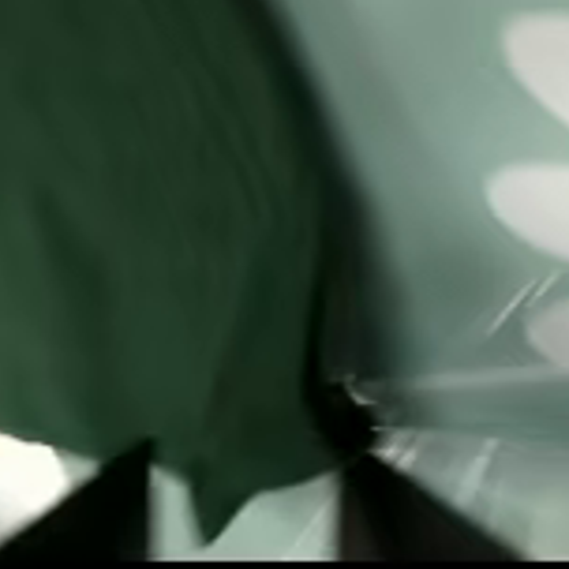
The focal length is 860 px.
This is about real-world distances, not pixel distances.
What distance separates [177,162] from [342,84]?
0.042 metres

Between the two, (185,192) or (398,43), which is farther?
(185,192)

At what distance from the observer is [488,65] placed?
11.2 cm

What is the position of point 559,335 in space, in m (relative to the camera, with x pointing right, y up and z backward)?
(0.042, -0.008, -0.133)

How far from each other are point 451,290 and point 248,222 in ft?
0.125

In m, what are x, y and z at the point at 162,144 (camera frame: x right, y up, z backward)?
(-0.022, 0.026, -0.157)

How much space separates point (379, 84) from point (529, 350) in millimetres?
49

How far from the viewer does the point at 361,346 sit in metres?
0.159

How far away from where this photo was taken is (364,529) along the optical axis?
0.162 meters

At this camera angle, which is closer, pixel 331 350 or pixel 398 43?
pixel 398 43

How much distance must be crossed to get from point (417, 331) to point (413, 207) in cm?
2.6

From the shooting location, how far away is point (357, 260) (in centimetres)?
14.6

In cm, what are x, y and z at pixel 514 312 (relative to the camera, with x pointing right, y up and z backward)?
(3.6, -0.4, -13.5)

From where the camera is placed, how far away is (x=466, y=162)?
0.404ft

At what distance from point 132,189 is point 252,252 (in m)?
0.030

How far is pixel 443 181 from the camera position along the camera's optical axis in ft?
0.418

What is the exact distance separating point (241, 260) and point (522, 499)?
0.225 ft

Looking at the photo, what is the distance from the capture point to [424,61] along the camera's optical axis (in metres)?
0.117

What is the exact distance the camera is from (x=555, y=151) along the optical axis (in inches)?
4.50

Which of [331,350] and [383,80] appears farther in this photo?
[331,350]

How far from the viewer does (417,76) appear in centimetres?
11.9
